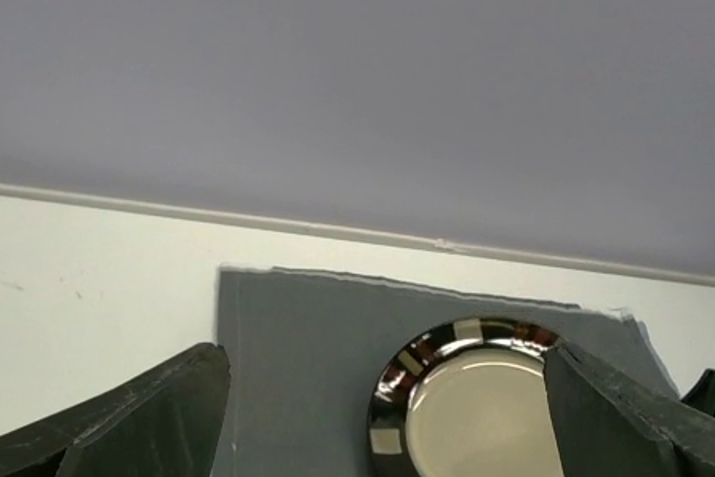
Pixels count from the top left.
Horizontal alignment with the plate seen at x=464, y=456 requires moving which way, left or right?
right
Determine the axial distance between the fingertips and the plate seen at x=464, y=456.
approximately 5.9 in
